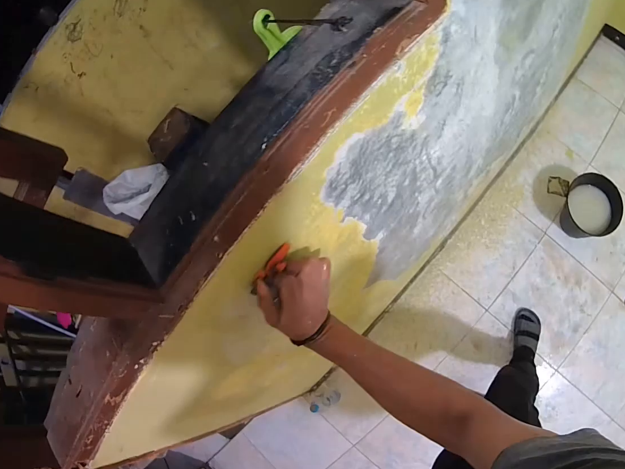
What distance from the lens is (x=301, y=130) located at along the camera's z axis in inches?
12.20

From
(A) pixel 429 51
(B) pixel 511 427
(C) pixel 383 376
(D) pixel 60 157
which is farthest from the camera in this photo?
(D) pixel 60 157

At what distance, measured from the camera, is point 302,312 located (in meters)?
0.413

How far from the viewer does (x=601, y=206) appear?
873 mm

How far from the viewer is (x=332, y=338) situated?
44.2cm

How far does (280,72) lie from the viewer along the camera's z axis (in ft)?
1.054

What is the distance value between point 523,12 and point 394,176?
384mm

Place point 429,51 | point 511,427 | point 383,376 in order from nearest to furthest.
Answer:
point 511,427 < point 429,51 < point 383,376

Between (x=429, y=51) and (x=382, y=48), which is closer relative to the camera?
(x=382, y=48)

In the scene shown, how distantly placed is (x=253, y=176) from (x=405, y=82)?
205 millimetres

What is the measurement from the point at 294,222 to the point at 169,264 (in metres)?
0.154

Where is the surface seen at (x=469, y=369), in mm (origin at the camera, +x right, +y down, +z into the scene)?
(587, 529, 1171)

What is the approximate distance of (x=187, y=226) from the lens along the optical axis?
0.318 meters

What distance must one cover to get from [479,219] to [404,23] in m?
1.131

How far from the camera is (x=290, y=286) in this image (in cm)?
39.6

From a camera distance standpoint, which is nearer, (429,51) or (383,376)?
(429,51)

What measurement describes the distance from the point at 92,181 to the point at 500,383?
1857 millimetres

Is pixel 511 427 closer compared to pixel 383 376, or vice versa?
pixel 511 427

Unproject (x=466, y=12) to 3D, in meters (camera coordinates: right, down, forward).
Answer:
(0.179, -0.272, 0.331)

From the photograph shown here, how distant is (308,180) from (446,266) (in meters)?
1.071

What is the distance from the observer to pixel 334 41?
30.0cm

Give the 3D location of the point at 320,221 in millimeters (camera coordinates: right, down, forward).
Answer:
(10, -16, 441)

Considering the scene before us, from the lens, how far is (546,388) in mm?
1019
